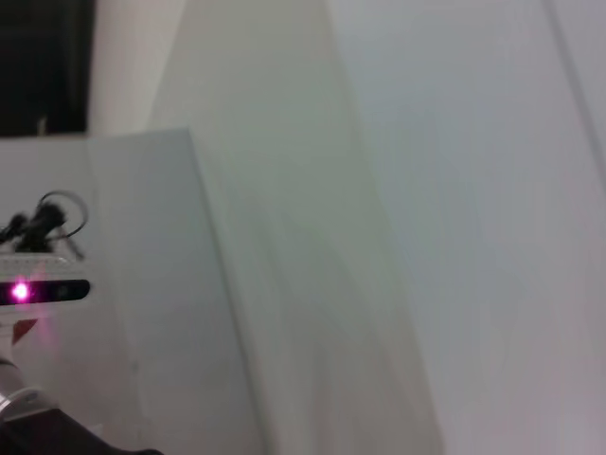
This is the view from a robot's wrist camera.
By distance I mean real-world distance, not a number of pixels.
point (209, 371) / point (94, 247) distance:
0.47 meters
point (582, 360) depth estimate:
0.56 meters
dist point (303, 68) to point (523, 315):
0.56 meters
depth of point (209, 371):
1.61 meters
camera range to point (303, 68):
0.97 meters
